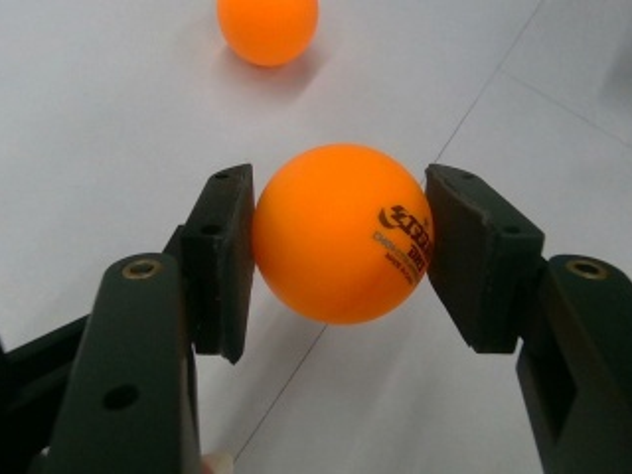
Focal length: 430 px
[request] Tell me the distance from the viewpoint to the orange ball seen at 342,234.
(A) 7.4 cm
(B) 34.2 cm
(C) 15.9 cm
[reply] (A) 7.4 cm
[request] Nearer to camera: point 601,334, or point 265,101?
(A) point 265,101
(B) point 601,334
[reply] (B) point 601,334
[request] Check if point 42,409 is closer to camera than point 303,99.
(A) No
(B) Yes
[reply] (B) Yes
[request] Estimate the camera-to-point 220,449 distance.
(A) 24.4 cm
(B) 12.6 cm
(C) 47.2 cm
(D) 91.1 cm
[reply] (B) 12.6 cm
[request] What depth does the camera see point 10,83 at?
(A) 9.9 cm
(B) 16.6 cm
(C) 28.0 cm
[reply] (B) 16.6 cm
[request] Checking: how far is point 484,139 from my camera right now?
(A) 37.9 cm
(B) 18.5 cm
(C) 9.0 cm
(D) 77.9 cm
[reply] (B) 18.5 cm
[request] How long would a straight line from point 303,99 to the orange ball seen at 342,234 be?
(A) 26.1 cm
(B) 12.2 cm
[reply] (B) 12.2 cm
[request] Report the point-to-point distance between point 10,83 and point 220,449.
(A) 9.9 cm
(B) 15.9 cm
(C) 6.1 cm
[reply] (B) 15.9 cm
